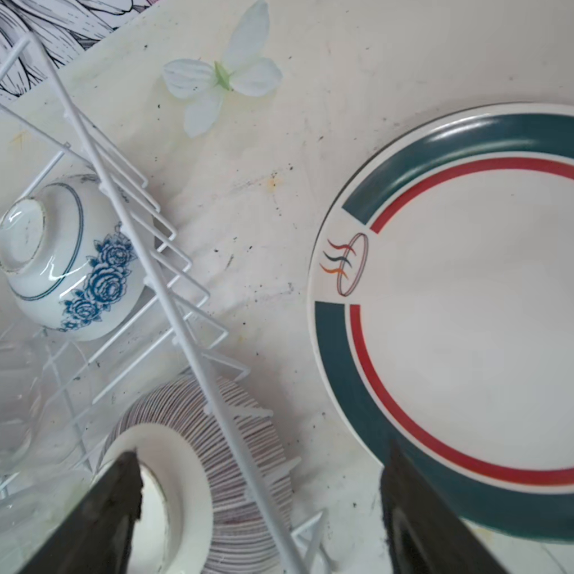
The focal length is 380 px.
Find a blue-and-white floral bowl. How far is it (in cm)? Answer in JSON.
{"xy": [66, 256], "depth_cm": 22.8}
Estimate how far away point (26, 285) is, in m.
0.232
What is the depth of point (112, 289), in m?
0.241
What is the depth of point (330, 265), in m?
0.215
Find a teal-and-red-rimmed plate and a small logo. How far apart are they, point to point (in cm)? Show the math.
Teal-and-red-rimmed plate: at (553, 322), depth ≈ 18.0 cm
Small logo: at (351, 258), depth ≈ 21.5 cm
Offset in the image plane ≈ 9.3 cm
Depth offset = 21.5 - 18.0 = 3.5 cm
Total distance = sqrt(offset in the image plane^2 + depth offset^2) = sqrt(9.3^2 + 3.5^2) = 9.9 cm
